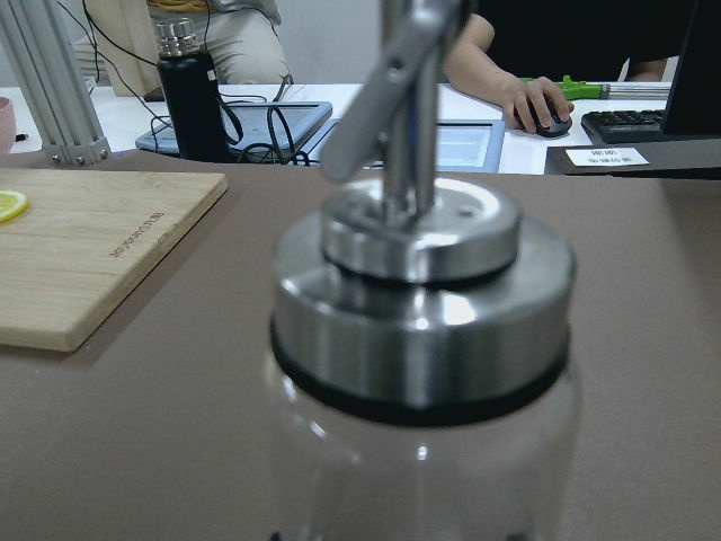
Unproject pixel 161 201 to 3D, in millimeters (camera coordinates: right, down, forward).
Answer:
(-181, -61, 471)

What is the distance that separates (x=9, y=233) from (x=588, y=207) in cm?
48.9

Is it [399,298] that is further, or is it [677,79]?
[677,79]

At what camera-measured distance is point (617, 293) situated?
34.2 centimetres

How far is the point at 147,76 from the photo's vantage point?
48.82 inches

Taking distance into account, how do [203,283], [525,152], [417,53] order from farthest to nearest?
1. [525,152]
2. [203,283]
3. [417,53]

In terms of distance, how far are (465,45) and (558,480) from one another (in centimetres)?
103.9

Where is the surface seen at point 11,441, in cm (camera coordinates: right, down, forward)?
(-18.7, 9.2, 27.7)

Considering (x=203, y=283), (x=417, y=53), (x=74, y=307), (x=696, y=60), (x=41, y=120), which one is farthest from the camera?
(x=41, y=120)

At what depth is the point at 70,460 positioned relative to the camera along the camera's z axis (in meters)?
0.264

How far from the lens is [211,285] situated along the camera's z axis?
0.384m

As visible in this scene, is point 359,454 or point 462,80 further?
point 462,80

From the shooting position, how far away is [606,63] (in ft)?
3.950

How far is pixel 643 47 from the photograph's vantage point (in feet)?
3.909

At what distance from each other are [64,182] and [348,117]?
454 millimetres

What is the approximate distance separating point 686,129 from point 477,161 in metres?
0.269

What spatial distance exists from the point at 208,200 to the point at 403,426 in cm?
33.4

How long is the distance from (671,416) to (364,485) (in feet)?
0.524

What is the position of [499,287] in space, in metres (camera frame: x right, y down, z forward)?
(0.061, 0.008, 0.232)

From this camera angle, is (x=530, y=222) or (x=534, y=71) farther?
(x=534, y=71)

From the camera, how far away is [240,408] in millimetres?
285

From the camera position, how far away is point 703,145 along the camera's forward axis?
0.614 meters

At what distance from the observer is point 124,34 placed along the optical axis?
118.5 cm
